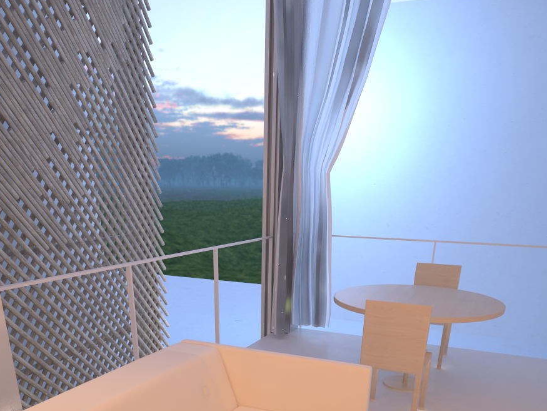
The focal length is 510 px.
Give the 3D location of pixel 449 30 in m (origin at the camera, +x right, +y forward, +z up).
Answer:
(2.36, 8.45, 2.13)

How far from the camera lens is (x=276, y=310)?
2573 millimetres

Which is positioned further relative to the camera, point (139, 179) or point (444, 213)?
point (444, 213)

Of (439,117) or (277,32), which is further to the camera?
(439,117)

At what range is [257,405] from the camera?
3.97ft

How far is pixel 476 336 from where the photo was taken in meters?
8.10

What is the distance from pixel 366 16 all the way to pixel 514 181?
625cm

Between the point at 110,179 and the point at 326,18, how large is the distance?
2.35 meters

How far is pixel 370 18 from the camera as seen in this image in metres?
2.54

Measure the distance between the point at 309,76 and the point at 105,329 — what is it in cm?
263

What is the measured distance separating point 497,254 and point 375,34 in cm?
638

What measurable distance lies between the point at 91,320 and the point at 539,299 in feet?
21.8

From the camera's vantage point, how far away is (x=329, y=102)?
2650 millimetres

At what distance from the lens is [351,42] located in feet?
8.40

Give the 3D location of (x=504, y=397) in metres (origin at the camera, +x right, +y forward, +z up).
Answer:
(0.87, 1.84, -0.68)

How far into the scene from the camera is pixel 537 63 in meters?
8.01

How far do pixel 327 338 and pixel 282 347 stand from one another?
30 cm

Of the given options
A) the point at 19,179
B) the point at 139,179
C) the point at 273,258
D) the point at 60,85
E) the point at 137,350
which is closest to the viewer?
the point at 137,350

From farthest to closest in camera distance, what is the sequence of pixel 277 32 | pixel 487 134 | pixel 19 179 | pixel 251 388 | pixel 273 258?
pixel 487 134
pixel 19 179
pixel 273 258
pixel 277 32
pixel 251 388

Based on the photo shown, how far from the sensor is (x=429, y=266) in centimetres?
241

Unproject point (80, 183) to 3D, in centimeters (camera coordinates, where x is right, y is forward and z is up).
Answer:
(-137, 397, 14)

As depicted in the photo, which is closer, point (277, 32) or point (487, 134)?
point (277, 32)

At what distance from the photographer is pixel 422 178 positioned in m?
8.55
